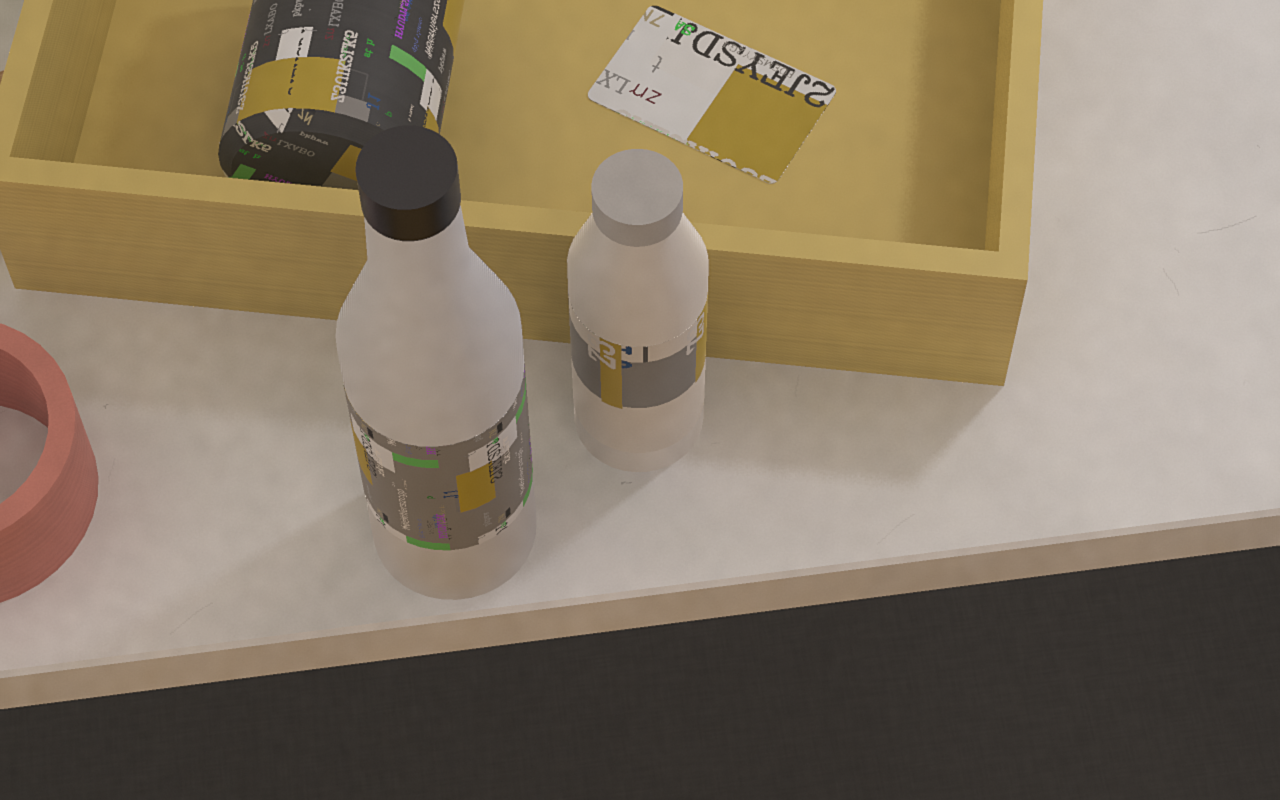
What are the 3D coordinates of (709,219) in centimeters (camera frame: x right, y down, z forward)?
(2.7, -7.0, 107.4)

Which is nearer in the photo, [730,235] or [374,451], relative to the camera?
[374,451]

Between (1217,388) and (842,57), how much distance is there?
0.204 metres

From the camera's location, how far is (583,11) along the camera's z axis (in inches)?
44.25

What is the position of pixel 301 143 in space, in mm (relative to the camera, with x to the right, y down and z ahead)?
(-124, -94, 1012)

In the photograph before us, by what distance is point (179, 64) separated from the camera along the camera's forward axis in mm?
1111

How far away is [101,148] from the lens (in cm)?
109.1

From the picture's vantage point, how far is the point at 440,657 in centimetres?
201.5

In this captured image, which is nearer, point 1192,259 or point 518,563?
point 518,563

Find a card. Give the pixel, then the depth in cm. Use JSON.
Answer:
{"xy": [712, 94], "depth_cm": 110.2}

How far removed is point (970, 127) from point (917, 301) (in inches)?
5.01

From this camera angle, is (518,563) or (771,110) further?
(771,110)

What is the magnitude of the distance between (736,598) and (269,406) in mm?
190

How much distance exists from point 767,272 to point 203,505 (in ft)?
0.736

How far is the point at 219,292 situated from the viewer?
104.7 centimetres

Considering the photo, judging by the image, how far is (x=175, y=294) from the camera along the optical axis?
41.43 inches

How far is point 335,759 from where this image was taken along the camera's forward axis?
197.6 cm

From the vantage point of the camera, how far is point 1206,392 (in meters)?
1.038
